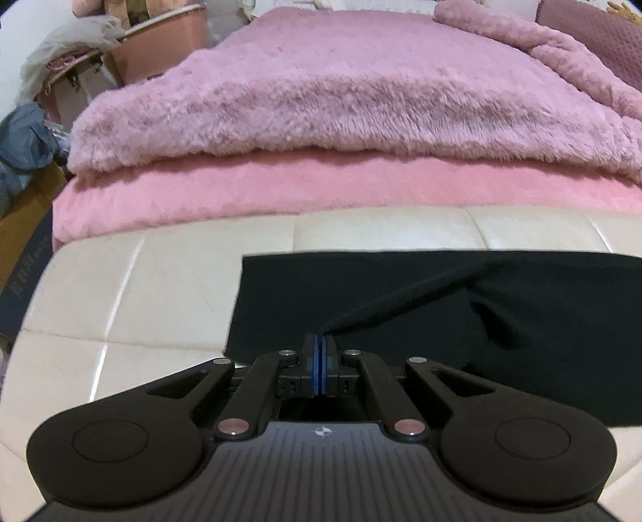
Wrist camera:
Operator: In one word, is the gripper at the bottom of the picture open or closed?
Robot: Closed
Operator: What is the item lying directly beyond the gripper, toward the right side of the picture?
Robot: A piece of black fabric
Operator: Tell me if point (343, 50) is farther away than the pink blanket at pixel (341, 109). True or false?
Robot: true
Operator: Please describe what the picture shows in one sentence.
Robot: A black gripper is positioned before a cream padded surface on which a dark cloth lies, with fluffy pink bedding behind it and assorted belongings at the upper left.
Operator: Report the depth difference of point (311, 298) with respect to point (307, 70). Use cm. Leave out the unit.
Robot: -5.6
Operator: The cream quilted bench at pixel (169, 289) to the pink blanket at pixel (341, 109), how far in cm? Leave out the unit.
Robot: 27.8
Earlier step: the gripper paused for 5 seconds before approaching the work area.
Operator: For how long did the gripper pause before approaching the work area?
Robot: 5 seconds
